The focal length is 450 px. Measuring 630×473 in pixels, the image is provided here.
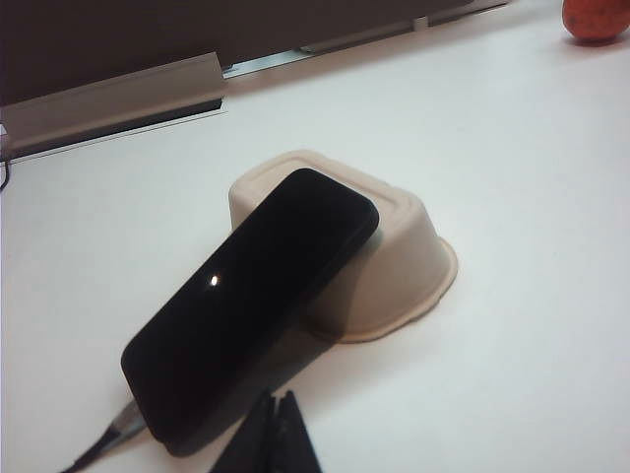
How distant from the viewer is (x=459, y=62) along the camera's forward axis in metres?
0.593

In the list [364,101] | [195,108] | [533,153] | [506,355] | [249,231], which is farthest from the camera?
[195,108]

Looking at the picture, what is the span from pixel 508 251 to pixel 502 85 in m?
0.287

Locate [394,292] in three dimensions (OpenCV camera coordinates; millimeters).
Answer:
(43, 34, 264)

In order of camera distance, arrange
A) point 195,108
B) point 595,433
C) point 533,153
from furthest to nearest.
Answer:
1. point 195,108
2. point 533,153
3. point 595,433

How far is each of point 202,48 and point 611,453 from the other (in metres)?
0.730

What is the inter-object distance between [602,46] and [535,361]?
1.545 ft

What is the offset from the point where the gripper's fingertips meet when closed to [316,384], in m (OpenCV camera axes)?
(0.007, 0.046, 0.154)

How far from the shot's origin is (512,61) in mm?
557

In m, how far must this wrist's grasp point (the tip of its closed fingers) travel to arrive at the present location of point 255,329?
0.140

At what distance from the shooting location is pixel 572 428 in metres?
0.203

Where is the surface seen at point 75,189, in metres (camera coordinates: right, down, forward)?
(-0.292, -0.054, 0.535)

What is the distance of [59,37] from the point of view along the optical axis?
69.0 cm

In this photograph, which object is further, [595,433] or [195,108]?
[195,108]

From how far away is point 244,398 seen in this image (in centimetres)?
25.3

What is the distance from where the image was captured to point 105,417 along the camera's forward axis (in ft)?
0.865

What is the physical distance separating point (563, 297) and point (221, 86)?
0.611 meters

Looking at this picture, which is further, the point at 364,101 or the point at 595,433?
the point at 364,101

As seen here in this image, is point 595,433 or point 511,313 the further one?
point 511,313

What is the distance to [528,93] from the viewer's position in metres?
0.478

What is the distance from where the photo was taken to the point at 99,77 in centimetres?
73.4

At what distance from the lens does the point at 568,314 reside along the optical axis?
0.823 ft

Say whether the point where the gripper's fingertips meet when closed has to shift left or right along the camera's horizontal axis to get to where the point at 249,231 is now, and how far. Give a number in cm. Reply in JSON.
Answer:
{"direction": "left", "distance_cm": 3.5}

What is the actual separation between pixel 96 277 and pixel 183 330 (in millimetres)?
170

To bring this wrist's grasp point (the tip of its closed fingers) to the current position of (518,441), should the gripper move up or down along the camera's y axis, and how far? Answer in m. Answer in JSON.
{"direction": "down", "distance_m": 0.056}

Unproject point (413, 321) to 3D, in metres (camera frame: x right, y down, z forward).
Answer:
(0.056, 0.052, 0.270)

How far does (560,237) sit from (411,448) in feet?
0.579
